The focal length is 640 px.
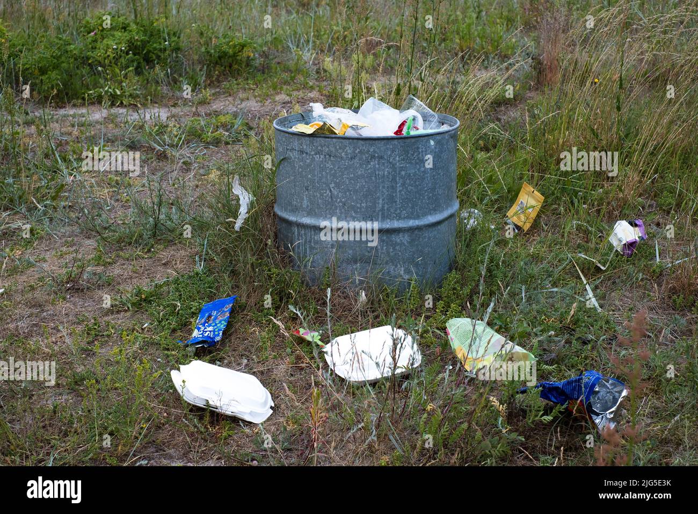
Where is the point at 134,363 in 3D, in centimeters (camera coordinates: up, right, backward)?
(-45, -91, -272)

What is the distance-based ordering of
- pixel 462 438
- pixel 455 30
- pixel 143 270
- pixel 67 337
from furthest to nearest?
pixel 455 30 > pixel 143 270 > pixel 67 337 > pixel 462 438

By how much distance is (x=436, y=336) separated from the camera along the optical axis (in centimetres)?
295

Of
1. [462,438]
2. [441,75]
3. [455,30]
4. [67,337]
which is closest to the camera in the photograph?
[462,438]

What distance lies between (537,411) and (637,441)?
34cm

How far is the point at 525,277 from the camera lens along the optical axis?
3.31m

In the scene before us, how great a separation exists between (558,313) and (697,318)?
27.1 inches

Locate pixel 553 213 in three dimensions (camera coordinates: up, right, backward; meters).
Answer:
(0.27, 1.29, -4.05)

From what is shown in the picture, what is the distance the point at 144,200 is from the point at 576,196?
2.74 meters

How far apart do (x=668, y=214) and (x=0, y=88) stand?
514cm

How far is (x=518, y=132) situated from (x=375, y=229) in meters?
2.09

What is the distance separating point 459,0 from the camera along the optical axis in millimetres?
7668

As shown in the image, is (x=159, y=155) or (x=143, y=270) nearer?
(x=143, y=270)

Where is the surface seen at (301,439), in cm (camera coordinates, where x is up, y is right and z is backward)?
(-67, -17, -235)

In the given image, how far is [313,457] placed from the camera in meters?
2.20

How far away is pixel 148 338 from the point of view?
2.91 m

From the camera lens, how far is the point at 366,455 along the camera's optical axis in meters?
2.19

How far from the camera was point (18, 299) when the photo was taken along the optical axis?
3197 mm

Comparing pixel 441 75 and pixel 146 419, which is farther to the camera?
pixel 441 75

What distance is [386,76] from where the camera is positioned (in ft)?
18.8

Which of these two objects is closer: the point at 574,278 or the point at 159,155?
the point at 574,278

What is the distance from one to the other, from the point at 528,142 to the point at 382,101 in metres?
1.04

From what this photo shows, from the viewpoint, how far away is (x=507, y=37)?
603cm
